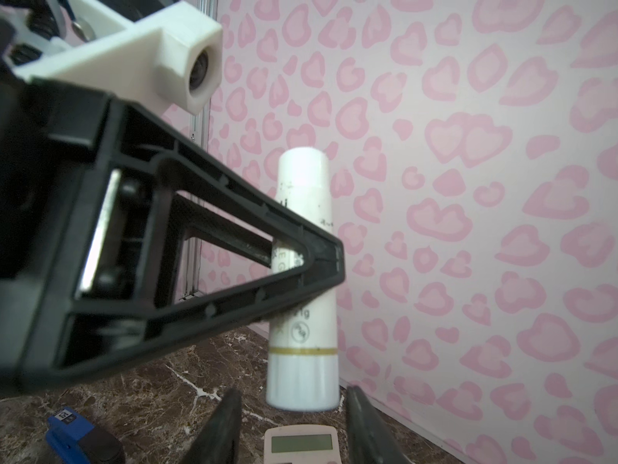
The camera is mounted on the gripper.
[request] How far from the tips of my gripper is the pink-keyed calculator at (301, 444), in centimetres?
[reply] 39.7cm from the fingertips.
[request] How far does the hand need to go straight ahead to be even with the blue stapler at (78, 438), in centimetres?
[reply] 13.4cm along the approach axis.
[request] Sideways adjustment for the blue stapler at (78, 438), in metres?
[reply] Maybe 0.282m to the left.
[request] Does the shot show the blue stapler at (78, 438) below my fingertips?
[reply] Yes.
